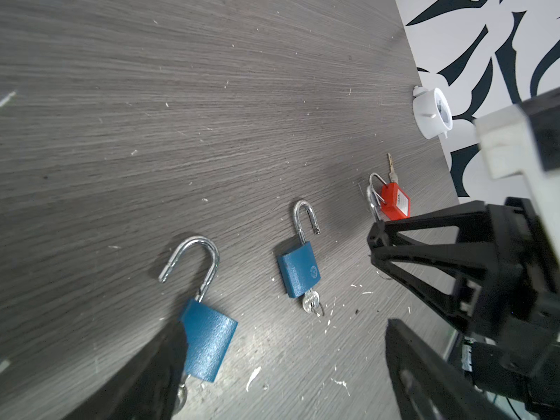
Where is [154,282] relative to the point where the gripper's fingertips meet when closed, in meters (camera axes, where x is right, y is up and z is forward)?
(-0.079, 0.005, 0.053)

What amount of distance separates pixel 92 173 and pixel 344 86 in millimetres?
311

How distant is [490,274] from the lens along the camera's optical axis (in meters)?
0.140

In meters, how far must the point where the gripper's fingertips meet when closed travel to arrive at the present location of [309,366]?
0.142

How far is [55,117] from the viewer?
0.433 ft

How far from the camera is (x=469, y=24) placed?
0.499m

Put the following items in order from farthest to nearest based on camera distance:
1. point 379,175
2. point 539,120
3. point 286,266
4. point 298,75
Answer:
point 379,175 → point 298,75 → point 286,266 → point 539,120

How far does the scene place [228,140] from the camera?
19.7 centimetres

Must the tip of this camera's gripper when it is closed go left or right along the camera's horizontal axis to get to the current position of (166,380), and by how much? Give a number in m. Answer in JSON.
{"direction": "left", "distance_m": 0.041}

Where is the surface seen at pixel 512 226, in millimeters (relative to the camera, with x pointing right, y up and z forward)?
(156, -10, 156)

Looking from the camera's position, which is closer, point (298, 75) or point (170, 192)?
point (170, 192)

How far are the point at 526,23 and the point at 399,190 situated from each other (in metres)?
0.463

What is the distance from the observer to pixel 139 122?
0.518 ft

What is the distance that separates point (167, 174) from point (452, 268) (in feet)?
0.681

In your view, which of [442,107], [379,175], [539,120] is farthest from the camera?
[442,107]

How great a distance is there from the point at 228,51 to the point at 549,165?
0.237 metres

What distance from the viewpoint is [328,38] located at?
0.323m

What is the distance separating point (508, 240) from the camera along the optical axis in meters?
0.147

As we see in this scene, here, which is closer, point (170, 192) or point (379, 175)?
point (170, 192)

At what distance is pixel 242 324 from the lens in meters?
0.179

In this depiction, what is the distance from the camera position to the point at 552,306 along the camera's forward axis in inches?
4.67

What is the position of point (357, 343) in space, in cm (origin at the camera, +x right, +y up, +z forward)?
(8.2, -13.1, 25.2)

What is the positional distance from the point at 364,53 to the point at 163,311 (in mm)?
439

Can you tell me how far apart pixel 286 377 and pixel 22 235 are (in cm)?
19.1

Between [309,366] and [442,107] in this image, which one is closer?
[309,366]

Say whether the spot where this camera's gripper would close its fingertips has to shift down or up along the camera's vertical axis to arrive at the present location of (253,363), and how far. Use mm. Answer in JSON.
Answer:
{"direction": "down", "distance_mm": 59}

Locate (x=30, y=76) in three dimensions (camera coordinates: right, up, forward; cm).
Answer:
(-13.7, 6.9, 12.8)
